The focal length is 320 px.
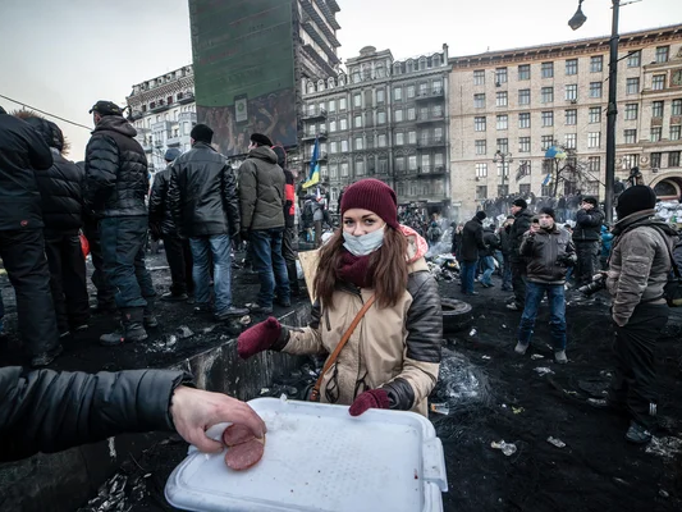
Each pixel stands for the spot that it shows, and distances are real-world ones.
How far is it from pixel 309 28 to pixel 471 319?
53.7 metres

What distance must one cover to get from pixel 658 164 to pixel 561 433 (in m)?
49.5

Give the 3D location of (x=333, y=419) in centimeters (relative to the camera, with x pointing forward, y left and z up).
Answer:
(127, 3, -64)

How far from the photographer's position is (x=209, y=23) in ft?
52.1

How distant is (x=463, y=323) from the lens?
5966mm

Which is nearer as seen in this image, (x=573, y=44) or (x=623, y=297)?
(x=623, y=297)

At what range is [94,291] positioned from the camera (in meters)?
6.59

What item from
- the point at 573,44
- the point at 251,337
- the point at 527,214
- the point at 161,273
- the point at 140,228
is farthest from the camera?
the point at 573,44

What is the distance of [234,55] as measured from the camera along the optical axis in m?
15.2

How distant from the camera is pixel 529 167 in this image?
38.3m

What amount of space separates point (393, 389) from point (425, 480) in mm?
474

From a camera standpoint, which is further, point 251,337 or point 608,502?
point 608,502

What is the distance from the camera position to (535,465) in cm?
271

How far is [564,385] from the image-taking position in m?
3.98

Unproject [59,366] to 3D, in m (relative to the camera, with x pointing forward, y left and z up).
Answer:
(2.89, 2.39, -0.95)

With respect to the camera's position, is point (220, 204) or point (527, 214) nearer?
point (220, 204)

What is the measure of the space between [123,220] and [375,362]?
319cm

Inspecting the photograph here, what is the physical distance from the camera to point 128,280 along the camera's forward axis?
11.3ft

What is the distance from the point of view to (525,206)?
23.6 ft

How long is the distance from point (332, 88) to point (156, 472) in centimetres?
5083

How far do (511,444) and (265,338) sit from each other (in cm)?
270

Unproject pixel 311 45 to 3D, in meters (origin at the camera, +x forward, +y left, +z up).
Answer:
(49.58, 4.33, 31.98)

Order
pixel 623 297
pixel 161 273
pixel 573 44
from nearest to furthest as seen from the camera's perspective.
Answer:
pixel 623 297
pixel 161 273
pixel 573 44
